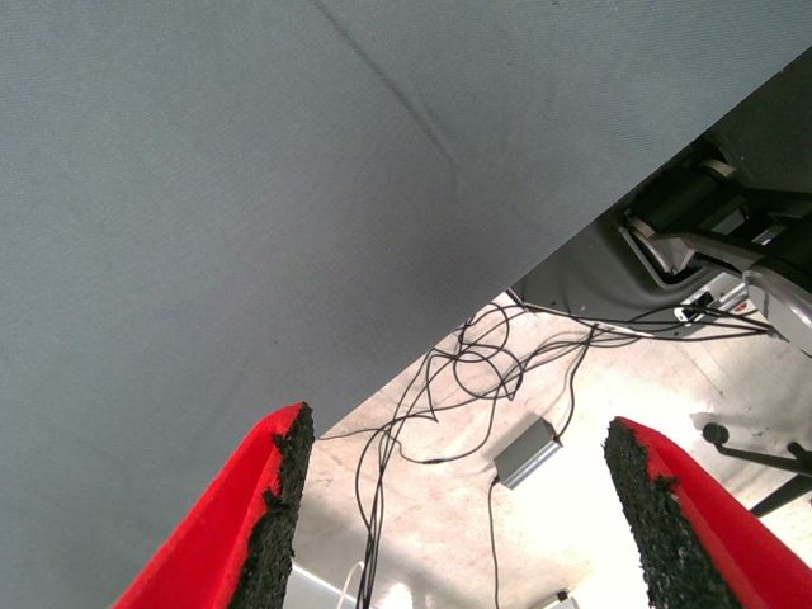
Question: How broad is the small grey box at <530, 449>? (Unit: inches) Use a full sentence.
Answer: For the small grey box at <530, 449>, the width is 3.7 in.

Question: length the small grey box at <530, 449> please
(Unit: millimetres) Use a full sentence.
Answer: Along its longest axis, the small grey box at <530, 449> measures 222 mm.

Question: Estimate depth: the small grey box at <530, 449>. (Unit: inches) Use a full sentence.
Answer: Along the camera's viewing axis, the small grey box at <530, 449> is 56.5 in out.

